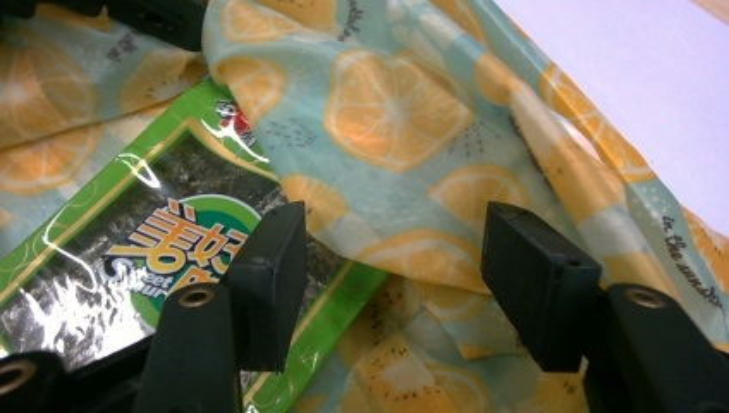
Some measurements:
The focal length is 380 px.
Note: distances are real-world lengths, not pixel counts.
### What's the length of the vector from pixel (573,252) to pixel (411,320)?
0.063m

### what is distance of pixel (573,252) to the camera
0.072m

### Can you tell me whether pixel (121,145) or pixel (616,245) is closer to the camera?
Pixel (616,245)

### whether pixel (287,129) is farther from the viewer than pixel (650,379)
Yes

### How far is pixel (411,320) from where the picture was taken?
0.123m

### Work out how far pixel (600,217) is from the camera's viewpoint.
0.081m

